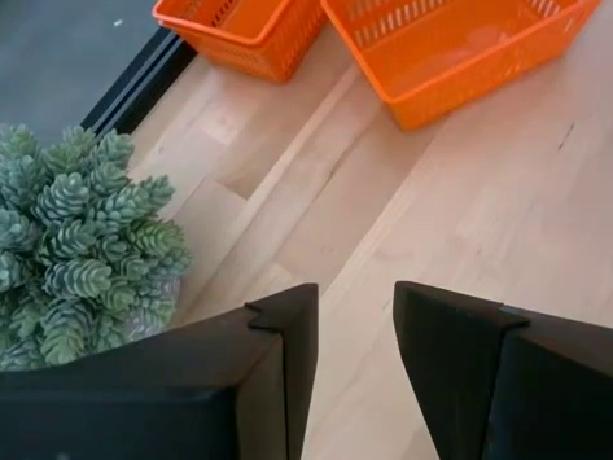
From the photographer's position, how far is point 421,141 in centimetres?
29.1

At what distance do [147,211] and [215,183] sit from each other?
0.365 feet

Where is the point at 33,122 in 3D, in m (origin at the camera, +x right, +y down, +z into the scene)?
(-1.015, -0.400, 1.563)

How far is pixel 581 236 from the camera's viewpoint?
0.784ft

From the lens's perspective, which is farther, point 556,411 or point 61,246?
point 61,246

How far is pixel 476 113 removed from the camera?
286mm

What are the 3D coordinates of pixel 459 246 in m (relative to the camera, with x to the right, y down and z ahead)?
(0.095, 0.010, 0.258)

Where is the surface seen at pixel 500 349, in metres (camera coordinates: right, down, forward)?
(0.030, 0.019, 0.065)

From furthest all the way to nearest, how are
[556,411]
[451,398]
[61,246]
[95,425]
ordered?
1. [61,246]
2. [451,398]
3. [556,411]
4. [95,425]

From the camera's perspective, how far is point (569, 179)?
0.828ft

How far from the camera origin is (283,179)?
31.3 cm

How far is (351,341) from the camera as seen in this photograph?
25.7 centimetres

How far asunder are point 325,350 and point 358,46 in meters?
0.227

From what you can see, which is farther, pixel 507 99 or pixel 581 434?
pixel 507 99

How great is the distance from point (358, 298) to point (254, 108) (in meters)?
0.179

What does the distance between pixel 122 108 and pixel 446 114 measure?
267mm

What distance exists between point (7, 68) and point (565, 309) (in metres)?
2.170

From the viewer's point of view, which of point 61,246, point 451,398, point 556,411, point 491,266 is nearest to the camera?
point 556,411

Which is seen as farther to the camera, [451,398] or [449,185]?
[449,185]

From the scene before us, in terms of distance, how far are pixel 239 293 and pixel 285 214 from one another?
64 millimetres

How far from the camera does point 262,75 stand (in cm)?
33.7

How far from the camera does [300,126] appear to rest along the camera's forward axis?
325mm

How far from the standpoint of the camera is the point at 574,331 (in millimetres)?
63
